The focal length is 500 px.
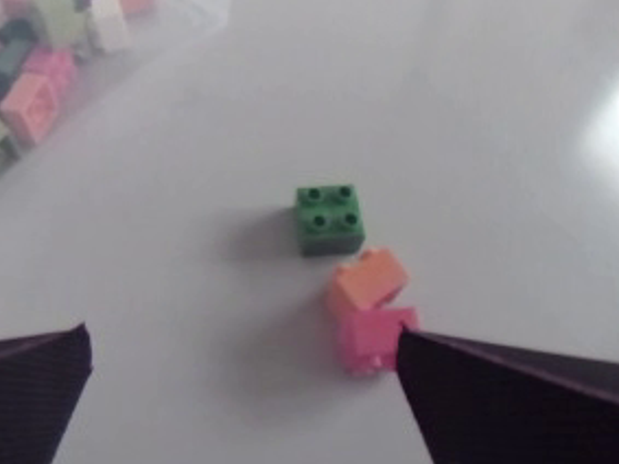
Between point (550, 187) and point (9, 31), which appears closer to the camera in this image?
point (9, 31)

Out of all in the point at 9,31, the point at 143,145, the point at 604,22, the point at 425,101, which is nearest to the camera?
the point at 9,31

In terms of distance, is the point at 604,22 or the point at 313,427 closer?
the point at 313,427

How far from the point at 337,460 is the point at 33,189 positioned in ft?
0.738

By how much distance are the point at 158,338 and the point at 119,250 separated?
54mm

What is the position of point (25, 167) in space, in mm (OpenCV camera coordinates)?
(-173, -39, 266)

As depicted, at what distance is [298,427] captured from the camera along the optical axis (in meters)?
0.219

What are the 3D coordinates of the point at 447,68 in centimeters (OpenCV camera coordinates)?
(10.5, -11.9, 34.5)

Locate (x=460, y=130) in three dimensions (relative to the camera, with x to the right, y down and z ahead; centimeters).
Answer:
(10.2, -6.7, 31.7)

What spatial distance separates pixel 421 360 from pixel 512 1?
43.0cm

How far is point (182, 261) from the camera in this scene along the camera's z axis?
0.251 m

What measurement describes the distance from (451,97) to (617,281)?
0.170m

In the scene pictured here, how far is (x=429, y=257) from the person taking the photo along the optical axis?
0.269 metres

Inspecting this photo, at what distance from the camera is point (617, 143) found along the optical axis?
0.336 m

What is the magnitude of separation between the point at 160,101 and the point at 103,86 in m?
0.040

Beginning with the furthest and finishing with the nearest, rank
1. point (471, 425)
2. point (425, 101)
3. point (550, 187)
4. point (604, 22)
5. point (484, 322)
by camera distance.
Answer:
point (604, 22) > point (425, 101) > point (550, 187) > point (484, 322) > point (471, 425)

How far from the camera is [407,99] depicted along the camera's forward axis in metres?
0.324

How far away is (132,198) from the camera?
265 millimetres

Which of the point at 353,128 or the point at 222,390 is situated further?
the point at 353,128

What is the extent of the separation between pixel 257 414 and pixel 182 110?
7.45 inches

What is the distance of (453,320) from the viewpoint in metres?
0.253

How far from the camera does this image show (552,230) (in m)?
0.288

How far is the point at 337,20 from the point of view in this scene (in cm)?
35.8
